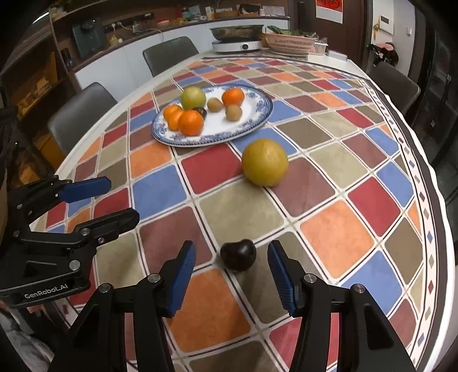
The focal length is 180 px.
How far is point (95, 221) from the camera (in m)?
0.094
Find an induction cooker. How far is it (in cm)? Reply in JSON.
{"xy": [234, 47], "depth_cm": 57.0}
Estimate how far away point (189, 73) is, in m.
0.479
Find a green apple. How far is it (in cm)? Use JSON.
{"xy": [193, 98], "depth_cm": 27.7}
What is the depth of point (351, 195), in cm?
17.5
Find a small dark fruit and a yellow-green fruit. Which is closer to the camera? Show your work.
Small dark fruit: at (238, 255), depth ≈ 13.5 cm
Yellow-green fruit: at (265, 162), depth ≈ 16.3 cm
Depths: 13.5 < 16.3
Closer: small dark fruit
